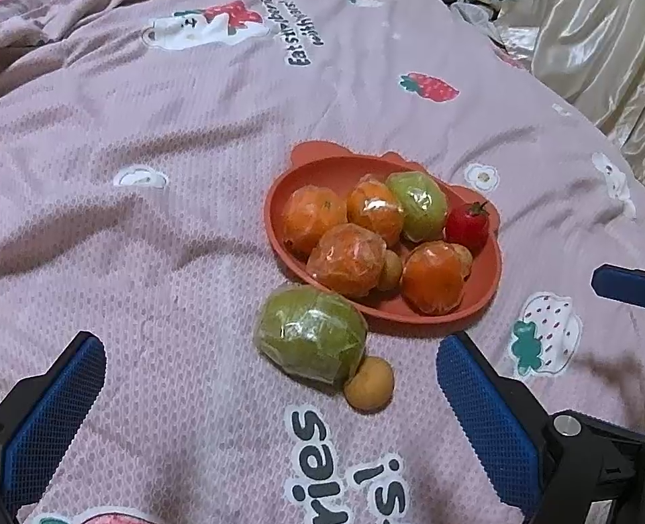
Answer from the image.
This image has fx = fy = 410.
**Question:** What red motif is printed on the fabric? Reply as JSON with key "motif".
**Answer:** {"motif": "strawberry"}

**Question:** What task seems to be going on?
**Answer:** Sorting fruit with a dish

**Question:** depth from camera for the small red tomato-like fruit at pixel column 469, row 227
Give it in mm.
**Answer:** approximately 257 mm

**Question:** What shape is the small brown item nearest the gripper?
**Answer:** It is round, like a little ball.

